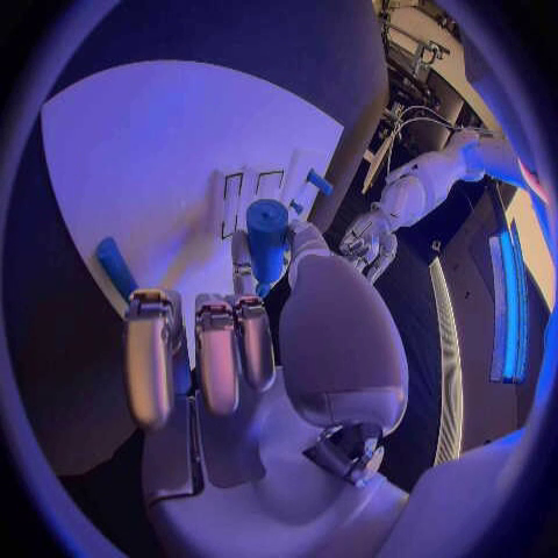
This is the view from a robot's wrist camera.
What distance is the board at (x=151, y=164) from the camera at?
It's 2.8 inches away.

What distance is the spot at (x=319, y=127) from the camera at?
It's 7.5 inches away.

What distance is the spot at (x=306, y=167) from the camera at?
It's 9.1 inches away.

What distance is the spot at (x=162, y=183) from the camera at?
It's 3.3 inches away.

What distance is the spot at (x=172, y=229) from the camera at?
It's 4.4 inches away.

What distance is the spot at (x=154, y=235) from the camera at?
It's 3.9 inches away.

